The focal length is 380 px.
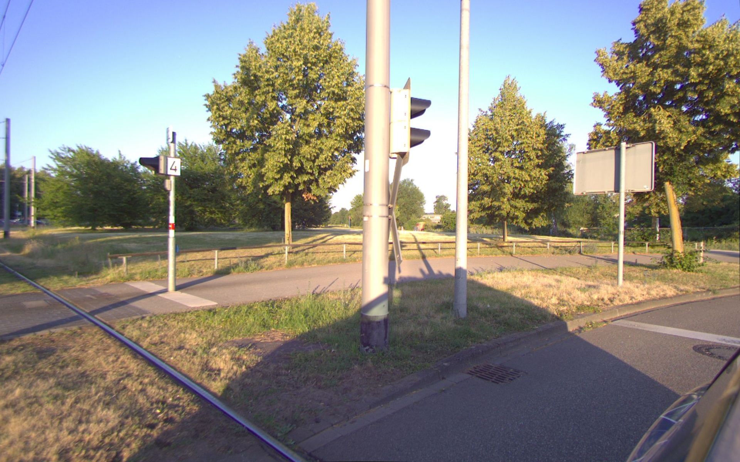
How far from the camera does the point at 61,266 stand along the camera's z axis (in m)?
13.0

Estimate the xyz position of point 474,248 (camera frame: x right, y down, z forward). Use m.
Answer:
(5.86, 1.11, 20.43)

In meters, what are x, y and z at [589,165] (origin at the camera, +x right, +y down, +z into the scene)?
(5.89, -1.53, 10.02)

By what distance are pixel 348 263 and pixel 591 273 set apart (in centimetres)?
781

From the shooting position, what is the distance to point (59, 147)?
124ft

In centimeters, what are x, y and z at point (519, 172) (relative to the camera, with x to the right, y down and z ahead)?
(763, -259, 1892)

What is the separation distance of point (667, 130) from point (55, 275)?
57.1ft

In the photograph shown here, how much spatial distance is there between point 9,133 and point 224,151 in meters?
26.1

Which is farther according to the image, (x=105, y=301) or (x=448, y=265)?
(x=448, y=265)

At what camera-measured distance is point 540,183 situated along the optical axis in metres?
19.1

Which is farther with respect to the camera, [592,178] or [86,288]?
[592,178]

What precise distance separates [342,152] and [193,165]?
29.3 m

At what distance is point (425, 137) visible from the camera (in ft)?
16.5

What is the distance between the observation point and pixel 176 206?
38.7 meters

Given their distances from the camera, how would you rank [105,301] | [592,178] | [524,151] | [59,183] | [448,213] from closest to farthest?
[105,301], [592,178], [524,151], [59,183], [448,213]

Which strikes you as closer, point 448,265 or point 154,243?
point 448,265

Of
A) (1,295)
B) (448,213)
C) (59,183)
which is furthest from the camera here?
(448,213)

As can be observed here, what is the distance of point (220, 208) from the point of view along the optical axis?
40.6 meters

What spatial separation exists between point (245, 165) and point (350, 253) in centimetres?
539

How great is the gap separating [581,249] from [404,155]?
1904 cm

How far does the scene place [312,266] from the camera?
12.5 metres

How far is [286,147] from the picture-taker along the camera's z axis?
13.2 metres

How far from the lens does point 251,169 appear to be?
1442 centimetres
